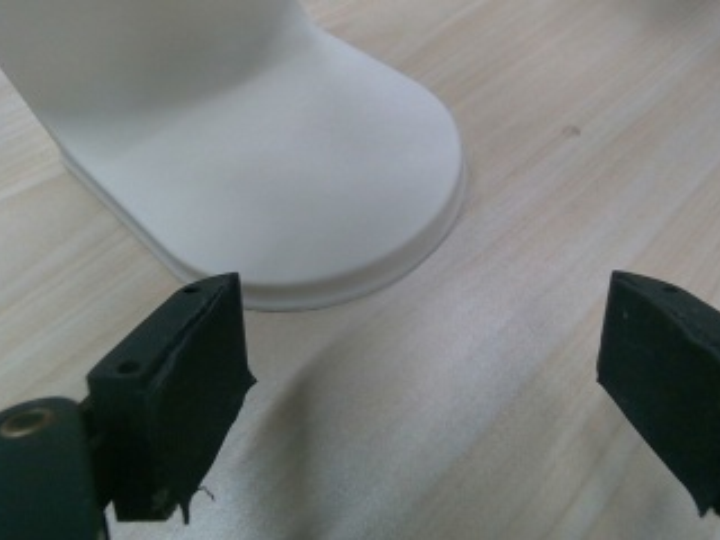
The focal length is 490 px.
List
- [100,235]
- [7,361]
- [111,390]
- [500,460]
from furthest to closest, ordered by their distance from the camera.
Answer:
[100,235]
[7,361]
[500,460]
[111,390]

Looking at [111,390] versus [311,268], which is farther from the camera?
[311,268]

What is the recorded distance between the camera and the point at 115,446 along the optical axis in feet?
0.211

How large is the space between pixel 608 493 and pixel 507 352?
0.036 m

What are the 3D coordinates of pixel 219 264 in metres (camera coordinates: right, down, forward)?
(-0.036, -0.001, 0.126)

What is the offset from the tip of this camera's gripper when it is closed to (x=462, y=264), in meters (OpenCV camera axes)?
(0.015, -0.008, 0.023)

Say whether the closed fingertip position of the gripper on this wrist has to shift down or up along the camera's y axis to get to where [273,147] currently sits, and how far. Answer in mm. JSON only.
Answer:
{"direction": "up", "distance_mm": 44}

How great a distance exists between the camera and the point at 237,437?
0.113 m

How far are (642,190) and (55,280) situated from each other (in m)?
0.177

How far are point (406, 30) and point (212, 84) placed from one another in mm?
91

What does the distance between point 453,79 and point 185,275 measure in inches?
4.86

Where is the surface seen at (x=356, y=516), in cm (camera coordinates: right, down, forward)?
(-0.1, 5.2, 10.2)

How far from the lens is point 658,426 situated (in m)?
0.076

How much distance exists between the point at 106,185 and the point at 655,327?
0.473ft

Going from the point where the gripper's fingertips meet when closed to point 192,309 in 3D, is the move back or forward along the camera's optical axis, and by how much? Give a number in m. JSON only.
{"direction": "back", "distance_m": 0.033}

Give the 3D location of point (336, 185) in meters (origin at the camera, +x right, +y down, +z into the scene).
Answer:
(-0.007, -0.024, 0.140)

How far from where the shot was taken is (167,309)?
79mm

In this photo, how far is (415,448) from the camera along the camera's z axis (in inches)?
4.27

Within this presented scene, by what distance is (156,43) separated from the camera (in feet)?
0.521

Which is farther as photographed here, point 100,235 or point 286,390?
point 100,235

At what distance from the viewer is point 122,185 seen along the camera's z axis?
0.145 meters

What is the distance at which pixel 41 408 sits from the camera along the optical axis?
6.4cm

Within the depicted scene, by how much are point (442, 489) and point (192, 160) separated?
4.54 inches

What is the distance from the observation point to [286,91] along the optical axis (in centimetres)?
16.7

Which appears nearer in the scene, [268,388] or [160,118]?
[268,388]

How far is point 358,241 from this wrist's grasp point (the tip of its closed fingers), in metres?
0.026

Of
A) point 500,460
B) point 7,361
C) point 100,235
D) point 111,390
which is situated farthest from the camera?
point 100,235
